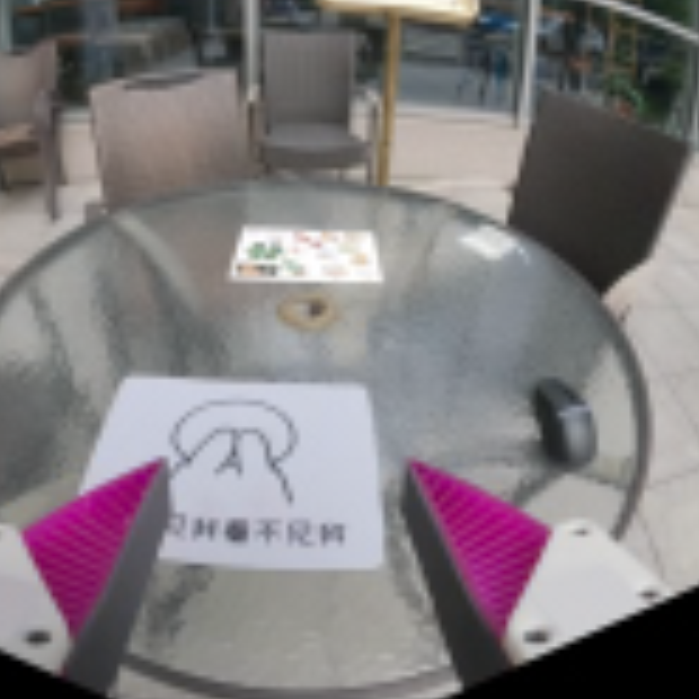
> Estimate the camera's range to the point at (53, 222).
2.35 m.
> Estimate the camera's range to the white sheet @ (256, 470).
0.43 m.
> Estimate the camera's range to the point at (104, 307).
0.59 m.
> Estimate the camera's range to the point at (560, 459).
0.46 m.
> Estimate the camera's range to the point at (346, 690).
0.29 m.
